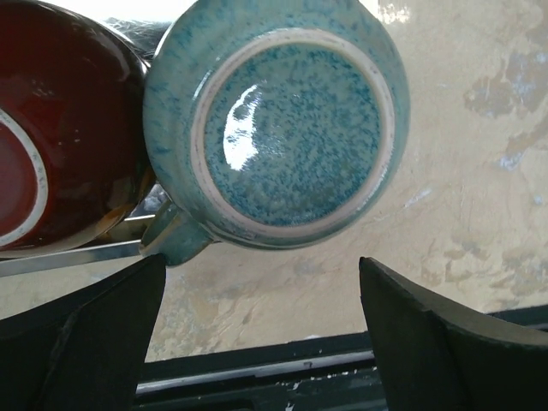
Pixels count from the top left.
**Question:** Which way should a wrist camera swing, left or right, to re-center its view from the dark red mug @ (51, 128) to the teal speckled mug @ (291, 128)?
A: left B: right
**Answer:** B

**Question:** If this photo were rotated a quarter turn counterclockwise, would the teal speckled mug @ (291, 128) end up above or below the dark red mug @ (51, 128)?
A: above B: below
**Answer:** A

